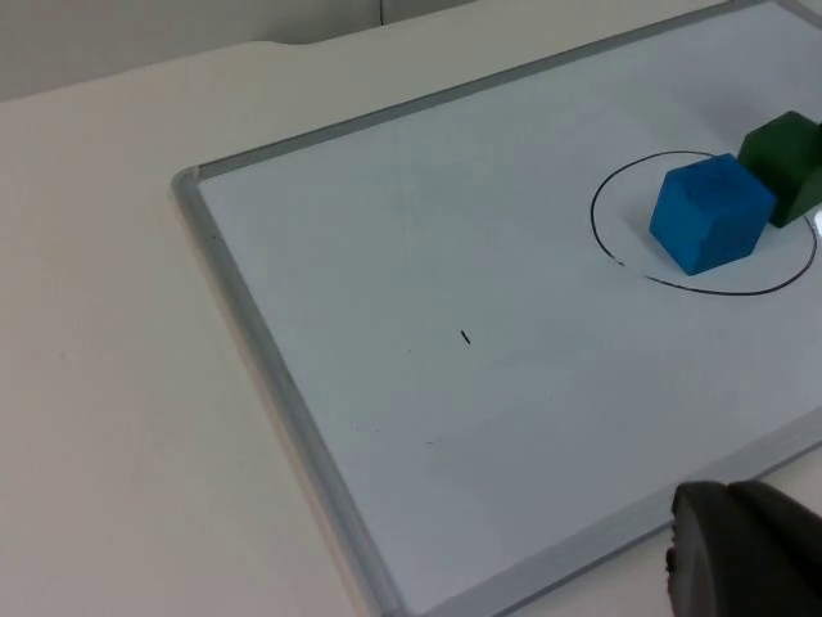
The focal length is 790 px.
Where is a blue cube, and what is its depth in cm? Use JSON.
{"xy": [714, 208], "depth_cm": 48.0}
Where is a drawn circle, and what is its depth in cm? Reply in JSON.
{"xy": [784, 256], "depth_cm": 52.4}
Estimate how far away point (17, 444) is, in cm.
44.5
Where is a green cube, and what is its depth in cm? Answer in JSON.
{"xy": [780, 153], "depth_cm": 51.1}
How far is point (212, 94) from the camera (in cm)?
66.8
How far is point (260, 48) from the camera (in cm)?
71.4
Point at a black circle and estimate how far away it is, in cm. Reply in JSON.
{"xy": [669, 283], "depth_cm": 51.0}
